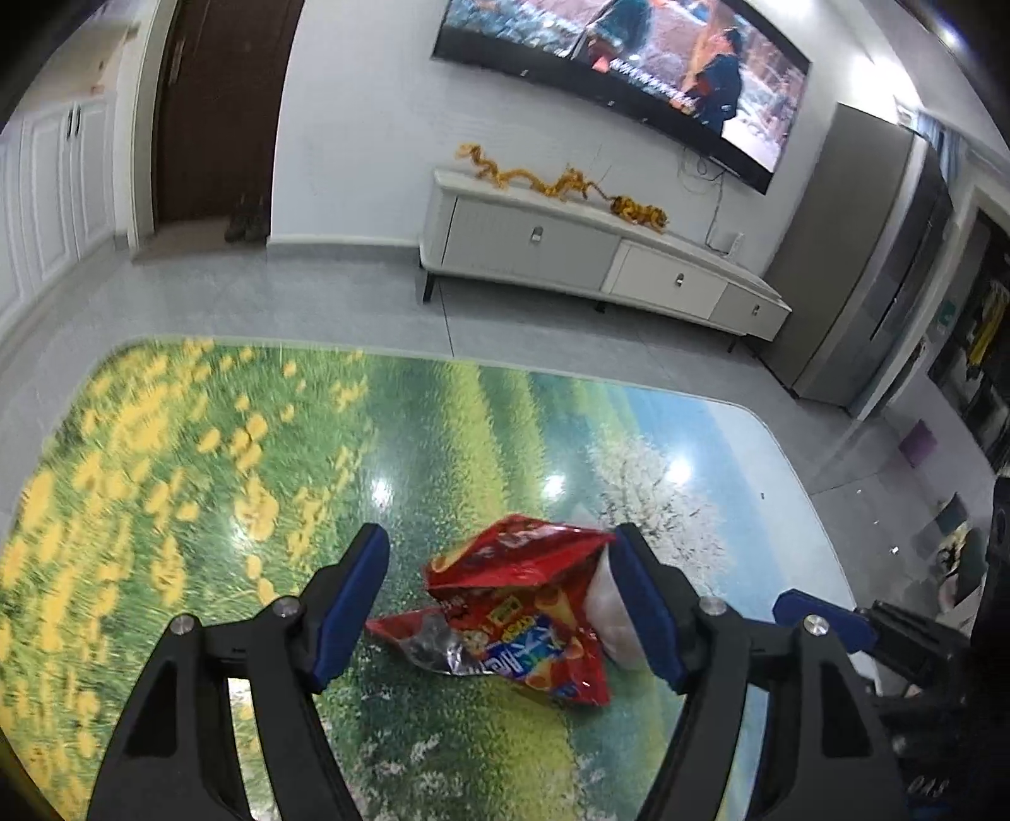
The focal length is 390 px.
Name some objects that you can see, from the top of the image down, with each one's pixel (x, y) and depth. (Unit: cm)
1. yellow dragon figurine: [572, 180]; 115.2 cm
2. white tv cabinet: [475, 228]; 106.1 cm
3. black shoe: [256, 230]; 126.1 cm
4. white cabinet: [645, 275]; 130.9 cm
5. red snack wrapper: [514, 595]; 12.3 cm
6. white round object: [605, 611]; 13.1 cm

